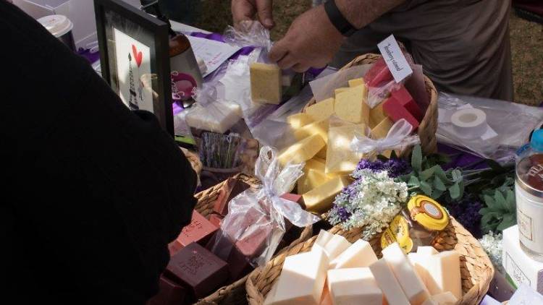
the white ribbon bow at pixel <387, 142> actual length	0.1 metres
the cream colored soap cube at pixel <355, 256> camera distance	1.3 metres
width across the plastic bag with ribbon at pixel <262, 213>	0.1 metres
